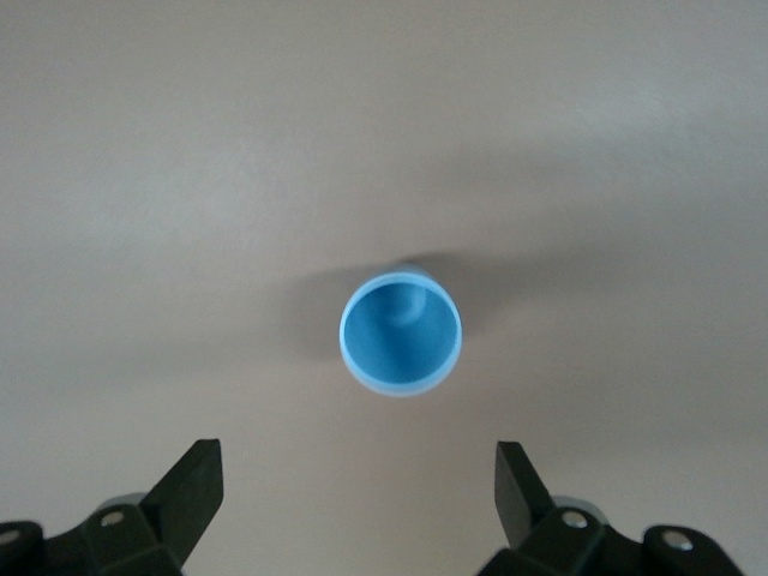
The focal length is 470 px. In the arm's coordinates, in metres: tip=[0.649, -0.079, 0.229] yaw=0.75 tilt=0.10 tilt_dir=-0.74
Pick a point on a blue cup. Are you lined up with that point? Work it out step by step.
Blue cup: at (401, 323)
Going straight down, the gripper lands at: (372, 319)
Error right in the image: about 0.024 m
Error up in the image: about -0.007 m
Image right, in the arm's axes = (cos(yaw), sin(yaw)) = (cos(0.75), sin(0.75)) = (0.732, 0.682)
Image up, in the arm's axes = (-sin(yaw), cos(yaw)) = (-0.682, 0.732)
Move = error right * image right + error up * image up = 0.024 * (0.732, 0.682) + (-0.007) * (-0.682, 0.732) = (0.022, 0.011) m
Target = tip + move = (0.649, -0.079) + (0.022, 0.011) = (0.671, -0.068) m
Distance to move = sqrt(0.022^2 + 0.011^2) = 0.025 m
Lined up (within 0.02 m)? 0.025 >= 0.02, so no
